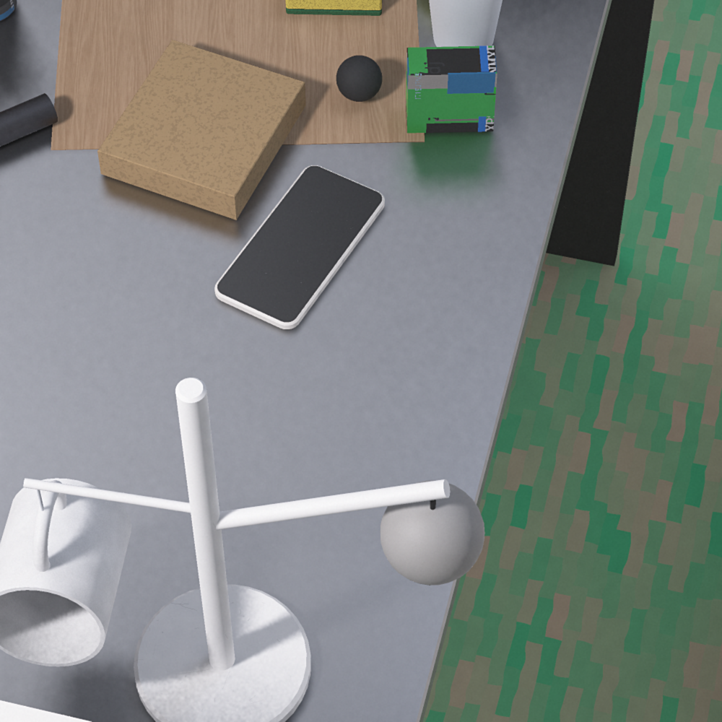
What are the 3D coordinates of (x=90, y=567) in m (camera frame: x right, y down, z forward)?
(-0.178, 0.137, 1.445)

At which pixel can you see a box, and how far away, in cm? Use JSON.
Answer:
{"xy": [203, 129], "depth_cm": 183.2}

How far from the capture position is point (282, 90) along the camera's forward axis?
185.8 centimetres

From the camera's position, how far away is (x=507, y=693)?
101.12 inches

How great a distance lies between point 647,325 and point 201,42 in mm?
1107

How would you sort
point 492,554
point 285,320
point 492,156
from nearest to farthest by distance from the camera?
1. point 285,320
2. point 492,156
3. point 492,554

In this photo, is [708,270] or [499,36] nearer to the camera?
[499,36]

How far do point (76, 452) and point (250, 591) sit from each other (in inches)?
7.53

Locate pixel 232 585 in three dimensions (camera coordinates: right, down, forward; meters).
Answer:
(-0.094, 0.164, 1.597)

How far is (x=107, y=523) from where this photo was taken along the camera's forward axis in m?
1.477

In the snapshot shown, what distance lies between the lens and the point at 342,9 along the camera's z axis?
1.948 metres

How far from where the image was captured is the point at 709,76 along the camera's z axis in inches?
123.74

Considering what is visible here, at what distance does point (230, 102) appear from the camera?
6.068 ft

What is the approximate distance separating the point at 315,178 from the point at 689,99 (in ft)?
4.594

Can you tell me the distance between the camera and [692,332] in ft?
9.435

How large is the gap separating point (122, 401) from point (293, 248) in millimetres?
196

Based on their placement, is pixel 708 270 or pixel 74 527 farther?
pixel 708 270

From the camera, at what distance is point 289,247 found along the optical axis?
1.788m
